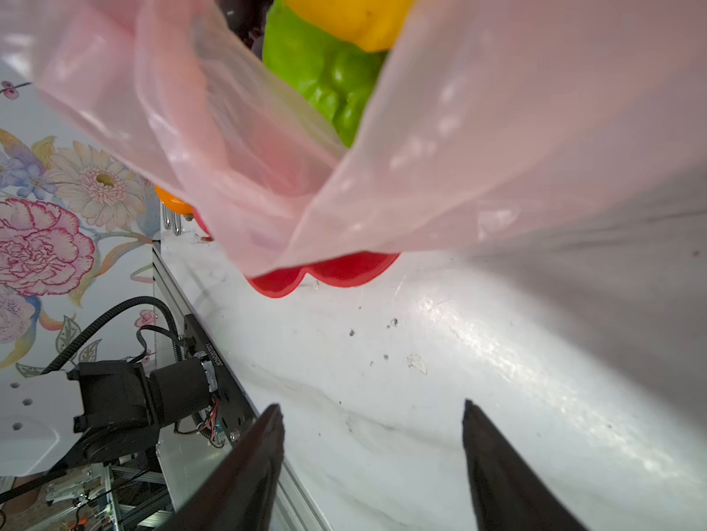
> Depth of pixel <469, 438> from the viewer? A rough figure will do.
It's about 9 cm away.
> Compute the depth of pixel <606, 249> in camera coordinates. A rough figure will do.
Roughly 10 cm.
> How far are pixel <655, 253> and pixel <205, 273> from each other? A rough figure will do.
Roughly 42 cm in a straight line.
> which one closer to camera, pixel <129, 448> or pixel <655, 253>?
Pixel <655, 253>, by the look of it.
> Which is nearest the camera out of pixel <543, 474> and pixel <205, 273>?
Pixel <543, 474> is nearer.
> Between pixel <469, 438> and pixel <543, 474>, how far is it? A rough figure will do.
I get 7 cm.
